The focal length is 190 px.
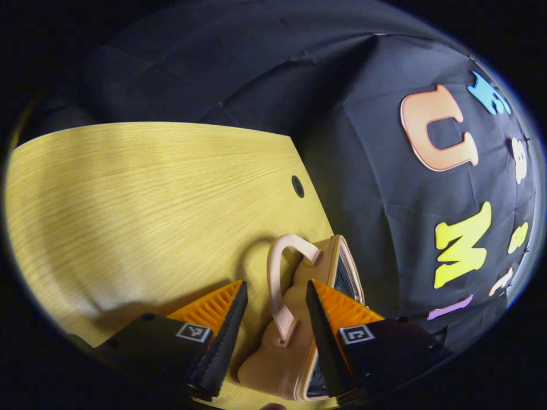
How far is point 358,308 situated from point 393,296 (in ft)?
2.275

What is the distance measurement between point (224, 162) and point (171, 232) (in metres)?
0.107

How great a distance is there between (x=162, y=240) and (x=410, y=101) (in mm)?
586

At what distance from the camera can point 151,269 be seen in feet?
0.284

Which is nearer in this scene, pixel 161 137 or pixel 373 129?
pixel 161 137

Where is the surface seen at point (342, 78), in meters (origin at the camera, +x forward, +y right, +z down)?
(0.334, 0.171, -0.377)

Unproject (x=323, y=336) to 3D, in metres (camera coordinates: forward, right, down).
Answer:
(0.069, 0.025, 0.079)

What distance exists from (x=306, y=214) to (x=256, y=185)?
0.163m

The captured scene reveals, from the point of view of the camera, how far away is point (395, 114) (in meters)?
0.330

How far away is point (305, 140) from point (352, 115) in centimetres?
15.3

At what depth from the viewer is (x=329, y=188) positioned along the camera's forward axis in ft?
1.579

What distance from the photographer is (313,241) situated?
1.130ft

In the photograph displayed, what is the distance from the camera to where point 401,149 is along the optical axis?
36.0 centimetres

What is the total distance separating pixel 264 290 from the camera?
170 mm

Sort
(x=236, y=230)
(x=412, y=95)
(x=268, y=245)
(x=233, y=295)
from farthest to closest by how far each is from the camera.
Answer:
(x=412, y=95) > (x=268, y=245) > (x=236, y=230) > (x=233, y=295)

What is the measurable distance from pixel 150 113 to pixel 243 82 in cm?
30.4

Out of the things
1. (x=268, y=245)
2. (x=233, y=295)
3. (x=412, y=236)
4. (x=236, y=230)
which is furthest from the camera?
(x=412, y=236)

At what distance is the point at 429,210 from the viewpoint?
1.236 ft

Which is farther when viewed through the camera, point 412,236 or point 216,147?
point 412,236

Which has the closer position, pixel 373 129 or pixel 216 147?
pixel 216 147

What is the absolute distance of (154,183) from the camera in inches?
4.24

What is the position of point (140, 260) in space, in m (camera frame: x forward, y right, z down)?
(0.083, -0.081, 0.037)

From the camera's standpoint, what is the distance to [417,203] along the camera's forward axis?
38.7cm
